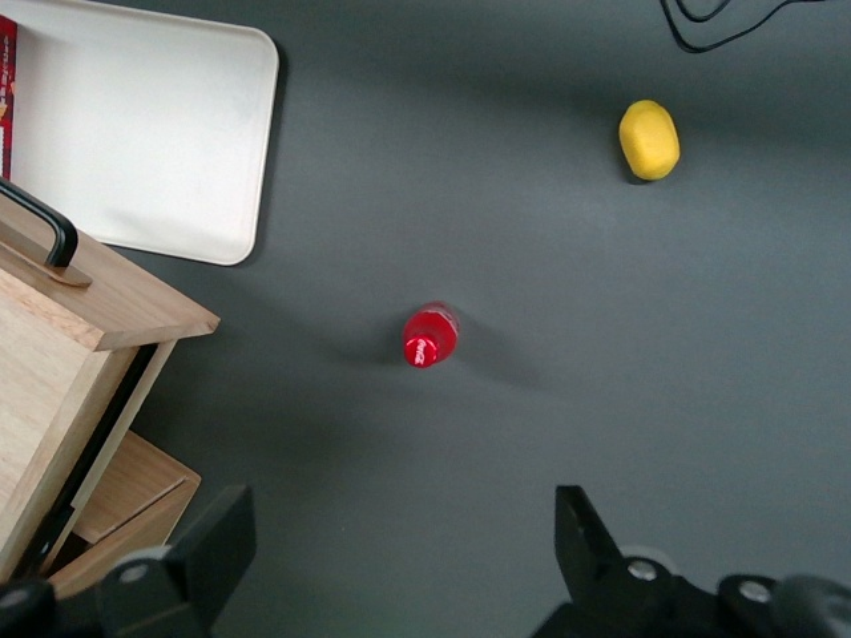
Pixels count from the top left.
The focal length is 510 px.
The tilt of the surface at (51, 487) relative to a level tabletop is 89°.
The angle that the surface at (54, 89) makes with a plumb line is 90°.
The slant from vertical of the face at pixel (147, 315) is 3°.
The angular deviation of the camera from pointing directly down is 8°.
